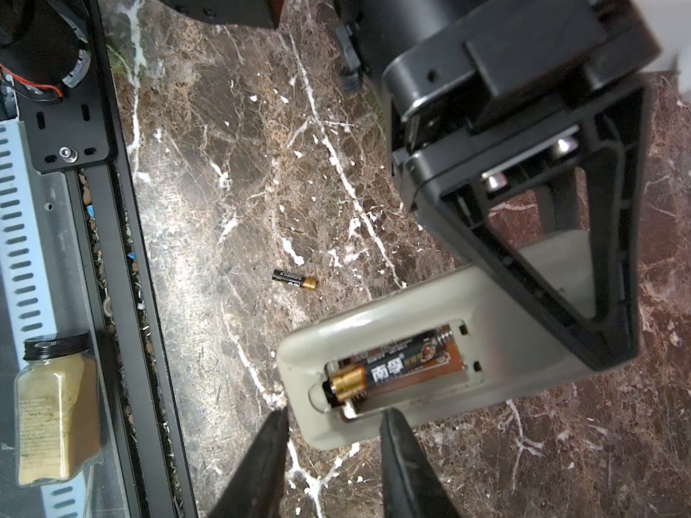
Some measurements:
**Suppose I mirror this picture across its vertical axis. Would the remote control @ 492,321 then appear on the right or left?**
Left

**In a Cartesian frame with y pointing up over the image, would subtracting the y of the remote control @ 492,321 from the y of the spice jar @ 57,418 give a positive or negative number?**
Negative

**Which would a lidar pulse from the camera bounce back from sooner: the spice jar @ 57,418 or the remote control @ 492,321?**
The remote control

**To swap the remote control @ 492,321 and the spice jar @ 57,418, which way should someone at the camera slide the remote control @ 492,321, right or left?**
Left

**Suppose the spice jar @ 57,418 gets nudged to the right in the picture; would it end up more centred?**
Yes

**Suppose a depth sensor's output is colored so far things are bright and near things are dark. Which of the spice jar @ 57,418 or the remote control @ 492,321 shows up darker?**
The remote control

